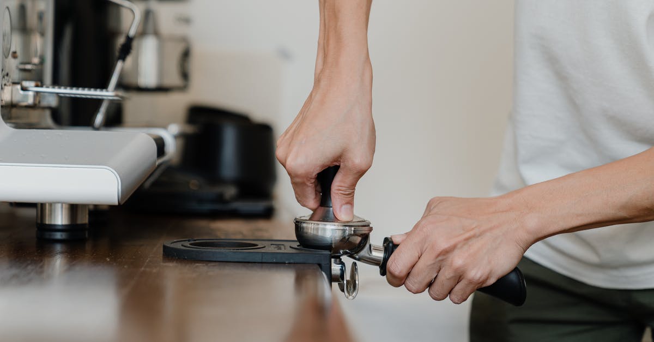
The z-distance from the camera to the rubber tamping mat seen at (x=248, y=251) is 84.5 cm.
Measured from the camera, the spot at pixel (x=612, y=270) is 114.9 cm away.
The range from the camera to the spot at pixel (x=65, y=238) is 94.9 cm.
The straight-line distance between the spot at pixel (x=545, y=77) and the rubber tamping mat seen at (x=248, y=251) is 52.2 cm.
